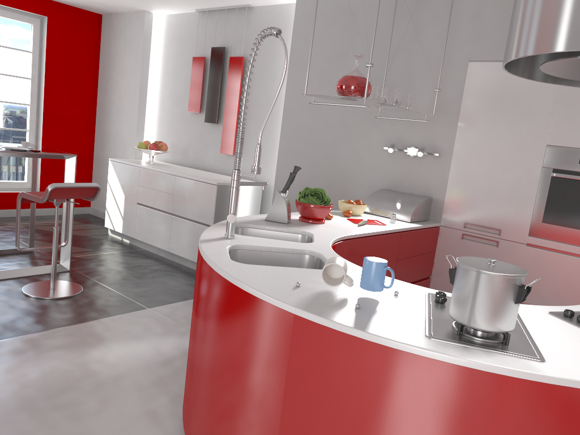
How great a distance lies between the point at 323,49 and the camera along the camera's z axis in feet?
14.0

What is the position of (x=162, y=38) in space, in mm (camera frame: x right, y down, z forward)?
(-1528, -2145, 6010)

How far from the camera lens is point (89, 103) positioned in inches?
258

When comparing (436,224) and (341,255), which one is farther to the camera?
(436,224)

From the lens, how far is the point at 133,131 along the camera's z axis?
6.11 meters

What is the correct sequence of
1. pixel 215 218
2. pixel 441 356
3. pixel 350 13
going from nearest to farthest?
pixel 441 356 < pixel 350 13 < pixel 215 218

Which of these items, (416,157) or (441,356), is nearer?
(441,356)

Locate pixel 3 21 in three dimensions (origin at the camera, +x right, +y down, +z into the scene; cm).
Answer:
(-326, -223, 572)

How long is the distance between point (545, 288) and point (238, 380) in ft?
7.92

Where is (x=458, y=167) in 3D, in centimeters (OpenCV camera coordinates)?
(120, -35, 357)

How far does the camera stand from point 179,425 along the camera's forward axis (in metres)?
2.32

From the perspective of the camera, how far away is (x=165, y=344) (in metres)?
3.14

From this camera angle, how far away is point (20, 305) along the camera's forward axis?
345cm

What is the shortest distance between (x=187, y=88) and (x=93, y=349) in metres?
3.60

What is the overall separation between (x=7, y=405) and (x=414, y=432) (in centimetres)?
192

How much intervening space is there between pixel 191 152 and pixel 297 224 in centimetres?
322

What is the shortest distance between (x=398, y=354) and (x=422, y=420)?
0.58 feet

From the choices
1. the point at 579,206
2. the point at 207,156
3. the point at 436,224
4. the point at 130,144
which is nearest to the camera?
the point at 579,206

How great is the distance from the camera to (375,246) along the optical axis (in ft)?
9.81

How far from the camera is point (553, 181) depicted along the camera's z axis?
10.4 ft

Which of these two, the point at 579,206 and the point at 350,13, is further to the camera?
the point at 350,13

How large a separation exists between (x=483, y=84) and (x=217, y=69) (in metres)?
2.90

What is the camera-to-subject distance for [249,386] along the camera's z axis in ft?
5.29
